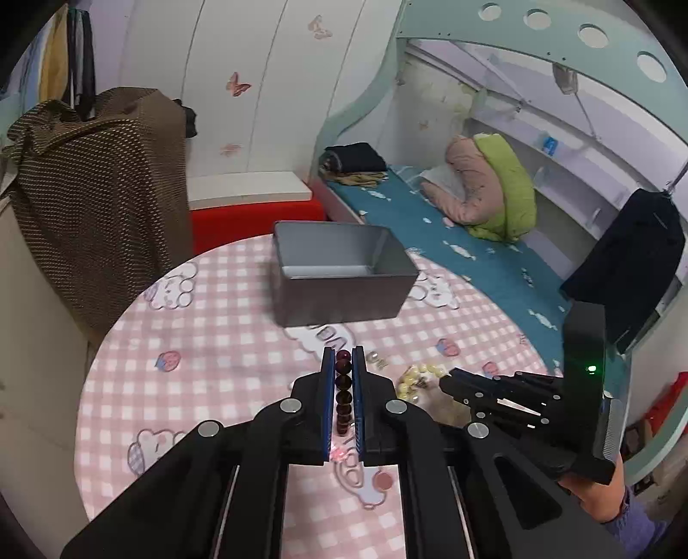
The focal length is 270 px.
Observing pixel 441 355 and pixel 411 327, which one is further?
pixel 411 327

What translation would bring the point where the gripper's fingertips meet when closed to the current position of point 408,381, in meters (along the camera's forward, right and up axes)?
(0.114, 0.062, -0.056)

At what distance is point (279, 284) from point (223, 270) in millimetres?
110

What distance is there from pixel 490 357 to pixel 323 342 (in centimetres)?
21.8

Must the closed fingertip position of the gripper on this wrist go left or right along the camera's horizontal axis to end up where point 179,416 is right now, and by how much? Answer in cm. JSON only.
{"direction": "left", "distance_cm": 13.7}

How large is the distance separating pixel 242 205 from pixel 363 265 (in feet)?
3.173

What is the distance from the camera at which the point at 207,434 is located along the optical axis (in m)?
0.060

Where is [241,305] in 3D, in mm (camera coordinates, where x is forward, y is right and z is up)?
(274, -112, -19)

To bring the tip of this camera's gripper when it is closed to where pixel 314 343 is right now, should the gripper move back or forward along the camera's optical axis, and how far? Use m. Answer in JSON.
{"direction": "forward", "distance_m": 0.133}

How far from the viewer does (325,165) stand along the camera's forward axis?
1348 millimetres

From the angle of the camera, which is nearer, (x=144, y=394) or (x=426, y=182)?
(x=144, y=394)

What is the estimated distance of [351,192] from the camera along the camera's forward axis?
129.1 cm

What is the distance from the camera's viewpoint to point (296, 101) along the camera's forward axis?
3.762 feet

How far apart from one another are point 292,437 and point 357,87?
164.6 cm

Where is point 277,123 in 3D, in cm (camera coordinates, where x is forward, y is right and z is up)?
(119.6, -36.3, 87.6)

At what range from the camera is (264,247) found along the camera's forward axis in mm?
352

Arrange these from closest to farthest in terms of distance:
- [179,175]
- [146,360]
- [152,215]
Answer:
[146,360] → [152,215] → [179,175]

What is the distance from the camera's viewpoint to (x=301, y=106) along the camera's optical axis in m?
1.183

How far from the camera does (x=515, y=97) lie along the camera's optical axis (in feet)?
4.078

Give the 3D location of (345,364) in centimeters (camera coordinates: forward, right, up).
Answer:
(11.4, 0.0, -3.4)

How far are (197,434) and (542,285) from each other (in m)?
1.561

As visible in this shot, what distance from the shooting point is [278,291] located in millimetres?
243

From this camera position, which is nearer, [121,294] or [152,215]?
[152,215]

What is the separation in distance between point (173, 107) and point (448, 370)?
1.071 metres

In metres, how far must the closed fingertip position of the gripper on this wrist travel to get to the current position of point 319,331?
0.147

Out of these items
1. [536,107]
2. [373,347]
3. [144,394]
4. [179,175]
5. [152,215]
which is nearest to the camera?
[144,394]

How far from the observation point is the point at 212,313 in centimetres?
25.6
